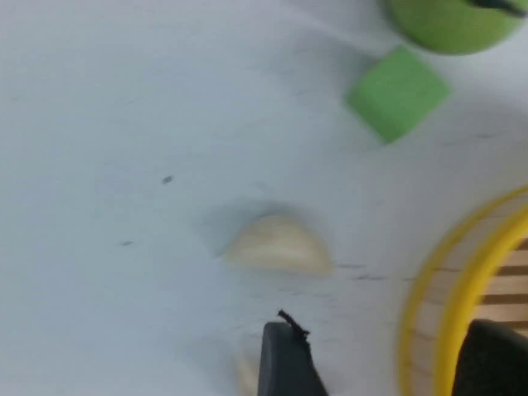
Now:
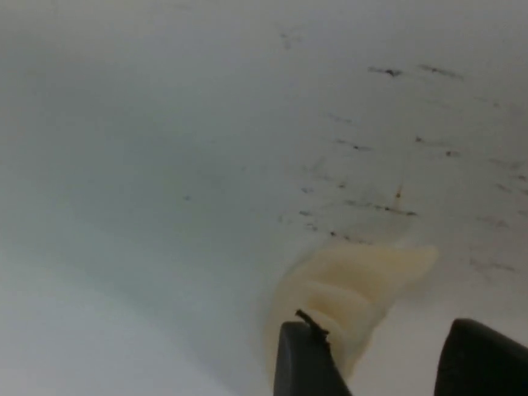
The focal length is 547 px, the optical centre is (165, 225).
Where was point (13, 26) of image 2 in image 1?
[78, 274]
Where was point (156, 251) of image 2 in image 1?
[157, 367]
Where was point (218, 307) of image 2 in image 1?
[190, 389]
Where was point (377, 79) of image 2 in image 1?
[243, 274]
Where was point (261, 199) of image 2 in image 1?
[201, 335]
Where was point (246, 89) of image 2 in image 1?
[186, 286]
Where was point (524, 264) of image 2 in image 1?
[324, 348]
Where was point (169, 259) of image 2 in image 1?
[163, 370]
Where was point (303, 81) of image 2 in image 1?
[210, 279]
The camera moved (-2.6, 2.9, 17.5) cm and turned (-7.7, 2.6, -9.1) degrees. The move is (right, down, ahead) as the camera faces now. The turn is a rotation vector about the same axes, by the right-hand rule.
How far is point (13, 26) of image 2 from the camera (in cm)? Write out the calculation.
Same point in image 1: (78, 274)
Lens distortion: small
With the camera's turn undone = (78, 274) rotated by (7.7, -2.6, 9.1) degrees = (52, 184)
Parallax in y = 184 - 26 = 158 px
Pixels from centre = 184 - 225 = -41 px
Depth = (focal length * move down - pixels from centre * move ahead) / parallax = (547 * 2.9 - (-41) * 17.5) / 158 = (1586.3 - (-717.5)) / 158 = 2303.8 / 158 = 14.6 cm
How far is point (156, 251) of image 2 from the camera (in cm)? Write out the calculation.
Same point in image 1: (157, 367)
Lens distortion: small
With the camera's turn undone = (157, 367) rotated by (7.7, -2.6, 9.1) degrees = (117, 286)
Parallax in x = 117 - 156 = -39 px
Pixels from centre = 117 - 165 = -48 px
Depth = (focal length * move right - pixels from centre * move ahead) / parallax = (547 * (-2.6) - (-48) * 17.5) / (-39) = (-1422.2 - (-840)) / (-39) = -582.2 / (-39) = 14.9 cm
